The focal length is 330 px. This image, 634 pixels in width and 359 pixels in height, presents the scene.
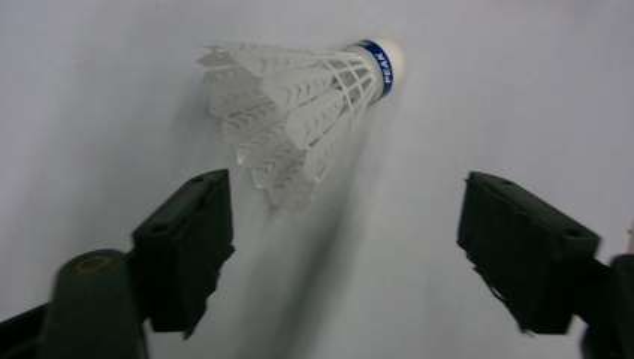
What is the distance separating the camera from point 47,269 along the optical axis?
0.13 metres

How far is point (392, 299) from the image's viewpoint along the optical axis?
150 millimetres

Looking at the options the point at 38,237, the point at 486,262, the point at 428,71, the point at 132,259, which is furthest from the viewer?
the point at 428,71

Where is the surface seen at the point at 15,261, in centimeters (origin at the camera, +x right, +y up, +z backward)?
(-11.8, -3.2, -12.6)

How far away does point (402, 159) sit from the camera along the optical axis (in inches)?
6.10

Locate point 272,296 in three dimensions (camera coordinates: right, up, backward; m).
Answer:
(-0.019, -0.051, -0.141)

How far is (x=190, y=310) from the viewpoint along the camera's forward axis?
0.229 feet

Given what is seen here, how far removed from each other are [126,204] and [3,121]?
0.185 ft

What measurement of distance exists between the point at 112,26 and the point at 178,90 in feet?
0.12

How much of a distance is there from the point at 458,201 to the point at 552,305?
0.305 feet

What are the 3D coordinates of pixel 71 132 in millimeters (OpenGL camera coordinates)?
(-101, 19, -132)

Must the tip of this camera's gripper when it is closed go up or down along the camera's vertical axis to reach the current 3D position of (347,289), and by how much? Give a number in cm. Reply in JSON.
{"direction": "down", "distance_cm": 4.2}

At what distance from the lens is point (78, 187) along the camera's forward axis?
0.431 ft

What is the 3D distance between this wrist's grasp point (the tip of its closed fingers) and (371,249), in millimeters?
46

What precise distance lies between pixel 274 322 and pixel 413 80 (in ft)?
0.43

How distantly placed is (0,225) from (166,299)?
0.11m

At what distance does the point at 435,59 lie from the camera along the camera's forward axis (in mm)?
161

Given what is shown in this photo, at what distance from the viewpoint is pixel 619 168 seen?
174 mm

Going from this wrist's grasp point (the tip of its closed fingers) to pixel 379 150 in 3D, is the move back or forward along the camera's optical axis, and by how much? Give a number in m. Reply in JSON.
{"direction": "forward", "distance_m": 0.040}

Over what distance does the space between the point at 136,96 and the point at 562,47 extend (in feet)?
0.70

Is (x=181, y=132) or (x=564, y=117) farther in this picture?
(x=564, y=117)

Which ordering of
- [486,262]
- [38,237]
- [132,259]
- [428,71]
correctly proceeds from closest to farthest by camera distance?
[132,259] < [486,262] < [38,237] < [428,71]

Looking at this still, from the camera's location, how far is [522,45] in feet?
0.55

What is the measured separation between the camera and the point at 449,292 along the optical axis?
0.15 meters

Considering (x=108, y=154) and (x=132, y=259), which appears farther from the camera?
(x=108, y=154)

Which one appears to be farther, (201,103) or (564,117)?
(564,117)

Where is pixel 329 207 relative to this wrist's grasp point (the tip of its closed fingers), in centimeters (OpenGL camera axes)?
(-0.4, -0.5, -3.4)
